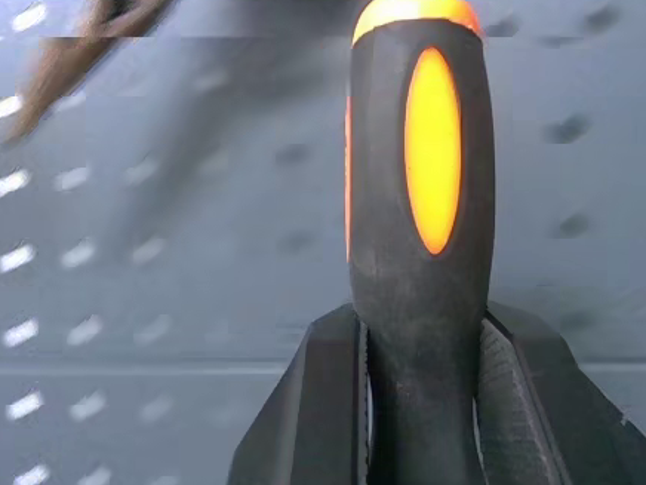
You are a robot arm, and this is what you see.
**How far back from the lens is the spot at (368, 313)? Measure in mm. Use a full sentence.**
The camera sees the spot at (368, 313) at a depth of 85 mm.

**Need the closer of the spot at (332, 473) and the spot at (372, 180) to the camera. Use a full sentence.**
From the camera's viewpoint, the closer of the spot at (332, 473) and the spot at (372, 180) is the spot at (332, 473).

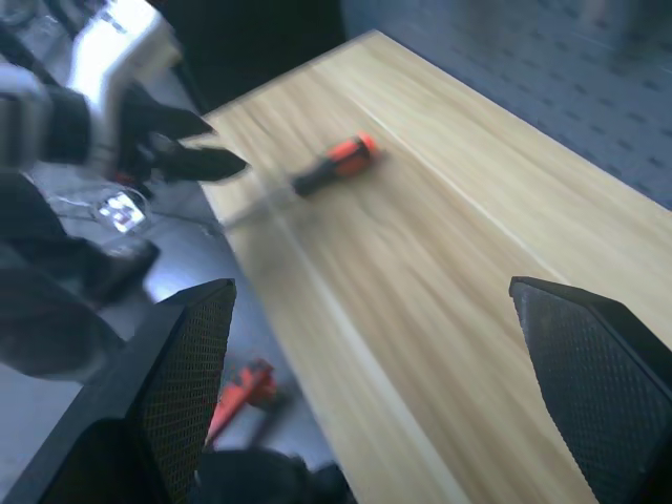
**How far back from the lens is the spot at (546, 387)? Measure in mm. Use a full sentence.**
The camera sees the spot at (546, 387) at a depth of 87 mm.

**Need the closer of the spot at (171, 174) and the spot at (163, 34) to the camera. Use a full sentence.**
From the camera's viewpoint, the closer of the spot at (171, 174) and the spot at (163, 34) is the spot at (163, 34).

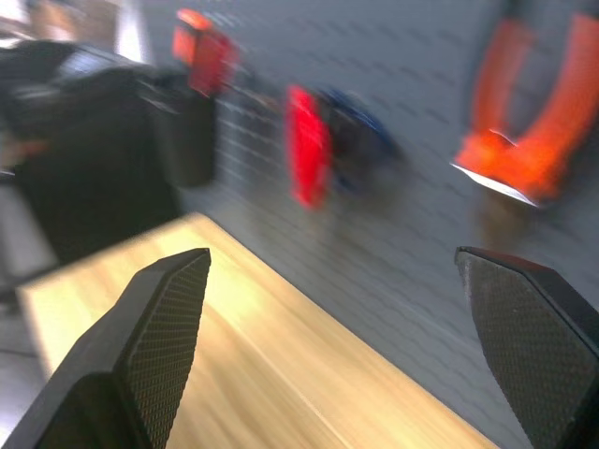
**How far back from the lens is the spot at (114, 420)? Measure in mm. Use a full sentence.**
The camera sees the spot at (114, 420) at a depth of 61 mm.

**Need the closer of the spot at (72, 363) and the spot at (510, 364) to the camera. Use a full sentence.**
From the camera's viewpoint, the closer of the spot at (72, 363) and the spot at (510, 364) is the spot at (72, 363).

